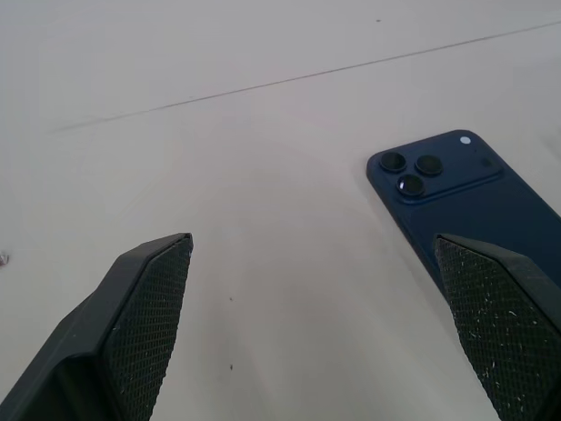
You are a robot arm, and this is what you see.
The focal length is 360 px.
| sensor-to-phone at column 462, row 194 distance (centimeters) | 19 |
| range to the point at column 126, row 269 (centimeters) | 7 |
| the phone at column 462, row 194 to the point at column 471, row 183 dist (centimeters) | 1 |
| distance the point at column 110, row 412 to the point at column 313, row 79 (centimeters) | 27 |
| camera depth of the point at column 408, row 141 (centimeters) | 24 |
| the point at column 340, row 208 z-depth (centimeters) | 21 |
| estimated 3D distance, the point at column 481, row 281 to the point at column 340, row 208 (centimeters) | 13 |
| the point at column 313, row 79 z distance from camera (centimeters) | 29 |
